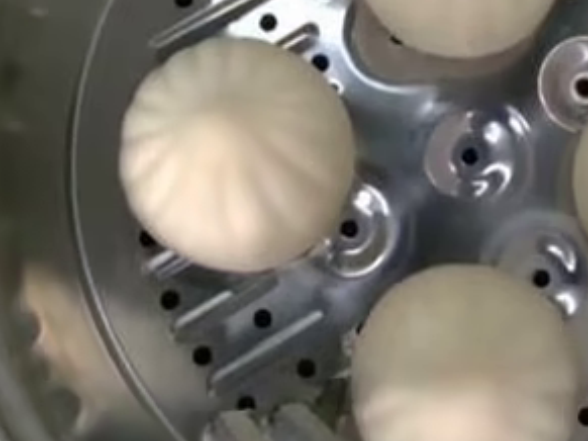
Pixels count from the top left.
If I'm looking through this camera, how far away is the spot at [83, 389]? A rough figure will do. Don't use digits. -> twenty-two centimetres
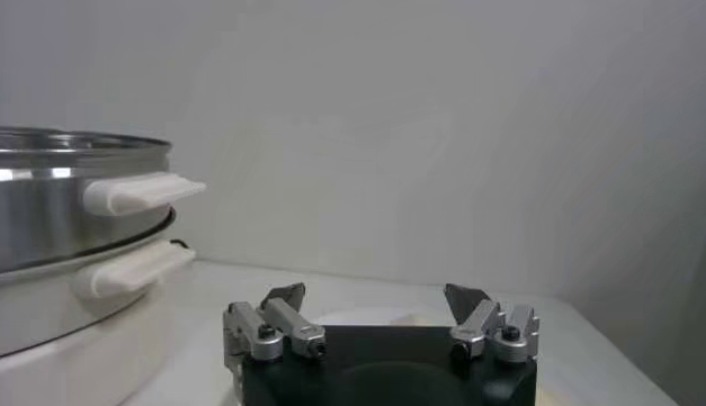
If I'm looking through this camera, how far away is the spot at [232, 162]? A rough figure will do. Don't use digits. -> sixty-two centimetres
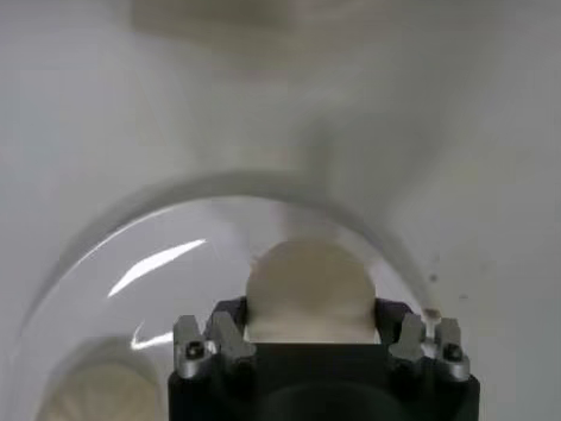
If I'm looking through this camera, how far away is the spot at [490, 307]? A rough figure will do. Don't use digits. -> thirty-three centimetres
